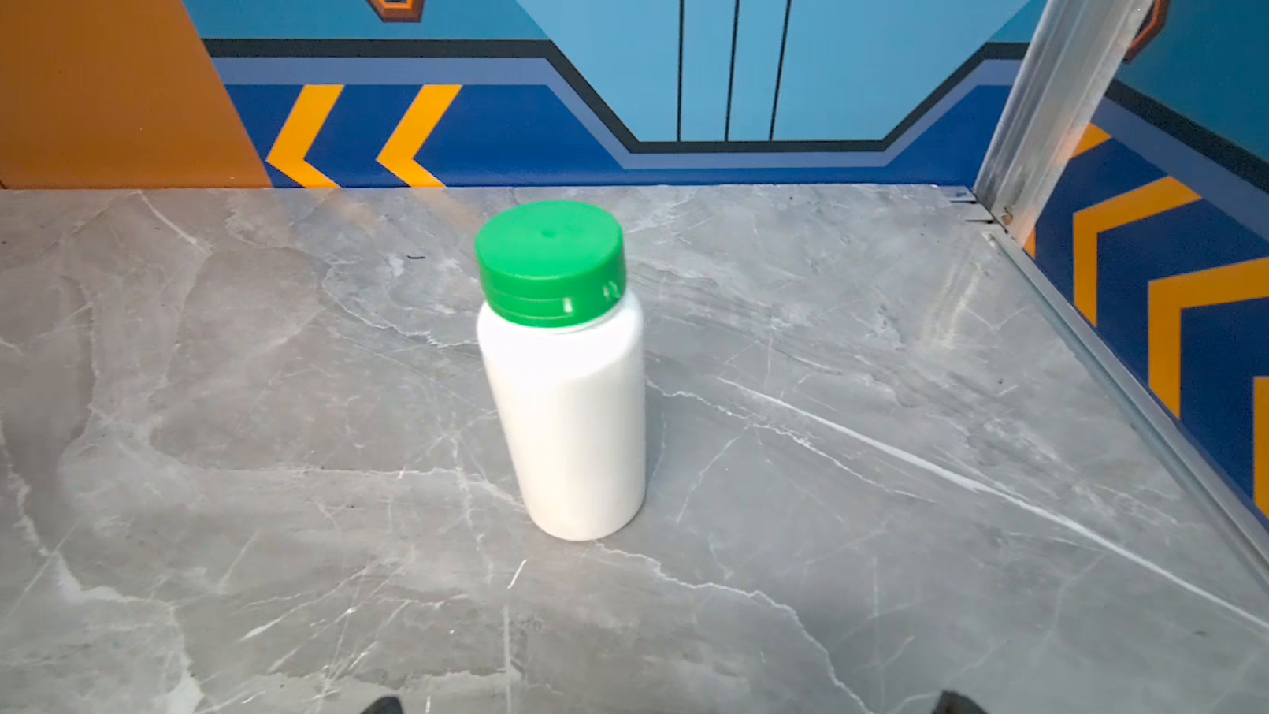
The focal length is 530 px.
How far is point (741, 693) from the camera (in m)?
0.171
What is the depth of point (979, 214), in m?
0.382
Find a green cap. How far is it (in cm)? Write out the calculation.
Pixel: (554, 246)
Opposite edges: (479, 269), (623, 259)
Size in the image = √((623 - 479)² + (269 - 259)²) = 144 px
True size ≈ 3.7 cm
Depth = focal length × true size / size in the image = 530 × 3.7 / 144 = 13.6 cm
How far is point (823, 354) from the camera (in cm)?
27.8
